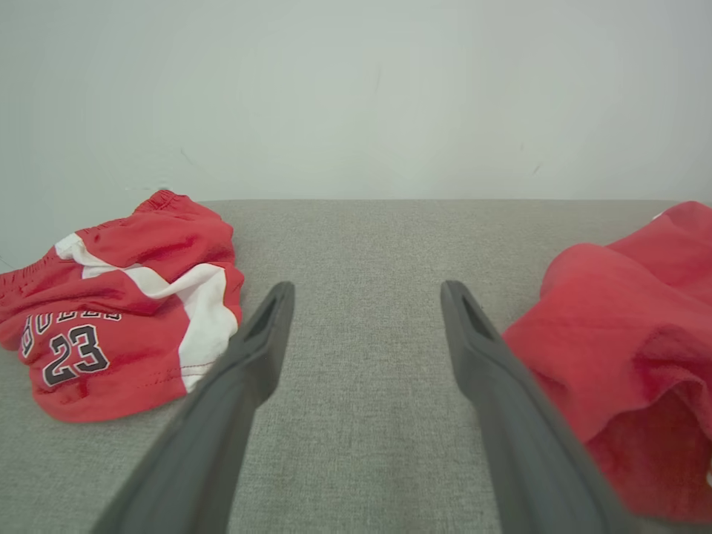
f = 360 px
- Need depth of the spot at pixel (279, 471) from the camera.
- Approximately 17.1cm.
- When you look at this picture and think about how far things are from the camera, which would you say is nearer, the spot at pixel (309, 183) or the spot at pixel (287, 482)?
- The spot at pixel (287, 482).
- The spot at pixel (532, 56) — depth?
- Approximately 52.3cm.
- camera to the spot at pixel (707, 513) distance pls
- Approximately 13.7cm.
